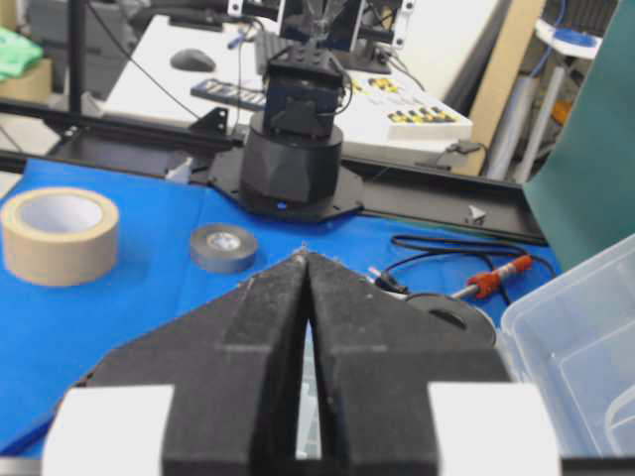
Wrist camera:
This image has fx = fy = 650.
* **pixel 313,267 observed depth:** 14.3 centimetres
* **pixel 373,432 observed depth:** 7.7 centimetres
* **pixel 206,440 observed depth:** 7.7 centimetres
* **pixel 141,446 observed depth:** 7.7 centimetres
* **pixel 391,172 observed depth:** 91.3 centimetres
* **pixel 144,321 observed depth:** 57.6 centimetres
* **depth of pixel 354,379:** 8.4 centimetres
